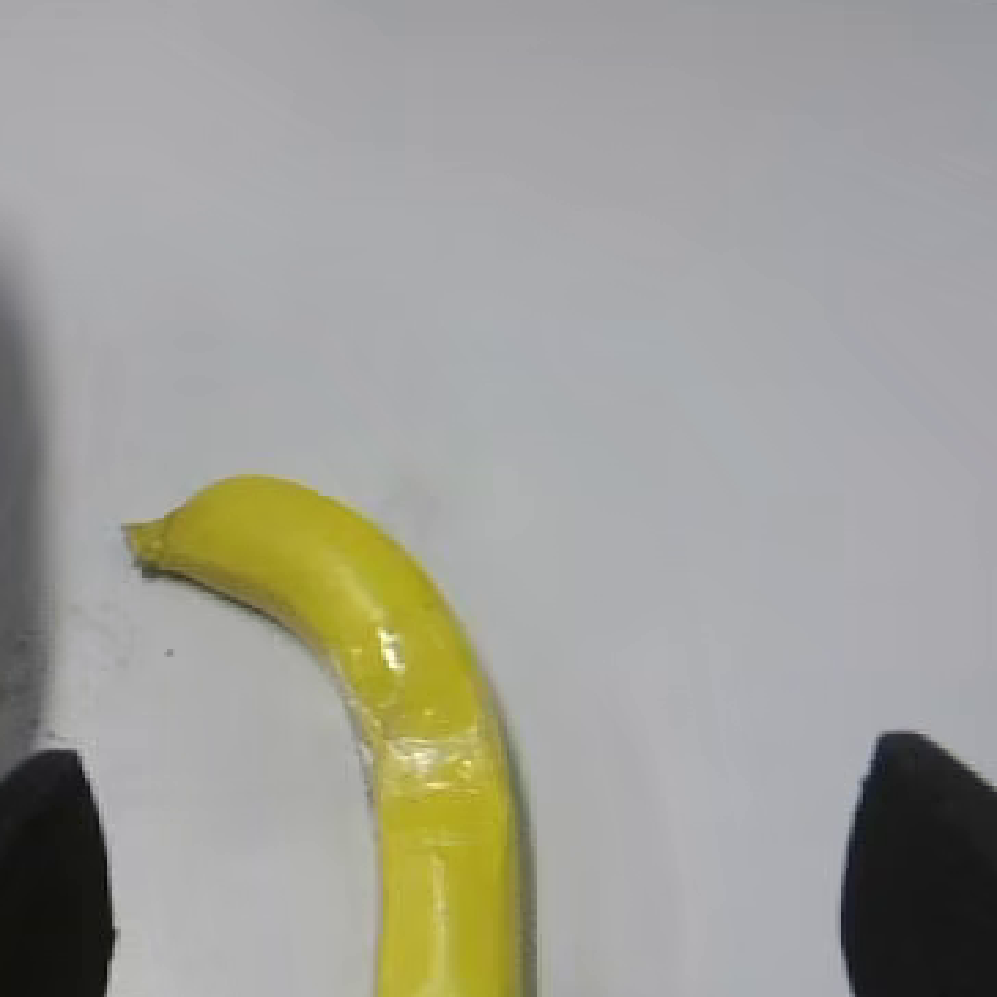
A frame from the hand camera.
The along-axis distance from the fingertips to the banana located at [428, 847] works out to 14.5 cm.
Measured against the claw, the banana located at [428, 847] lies left.
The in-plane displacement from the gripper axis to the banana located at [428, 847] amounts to 1.0 cm to the left and 10.3 cm down.
